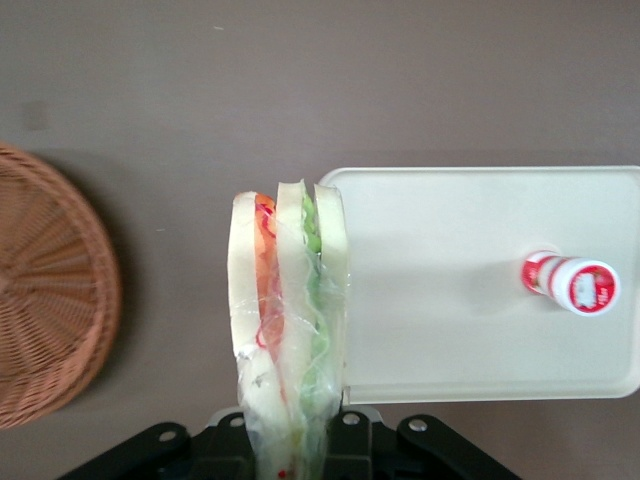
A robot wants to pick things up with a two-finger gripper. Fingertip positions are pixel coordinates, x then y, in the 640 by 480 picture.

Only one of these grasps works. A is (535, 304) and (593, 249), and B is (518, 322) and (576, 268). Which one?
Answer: A

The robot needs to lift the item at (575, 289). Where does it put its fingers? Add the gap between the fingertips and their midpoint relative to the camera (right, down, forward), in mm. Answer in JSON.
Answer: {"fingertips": [[557, 316], [585, 247]], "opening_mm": 75, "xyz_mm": [250, 37, 388]}

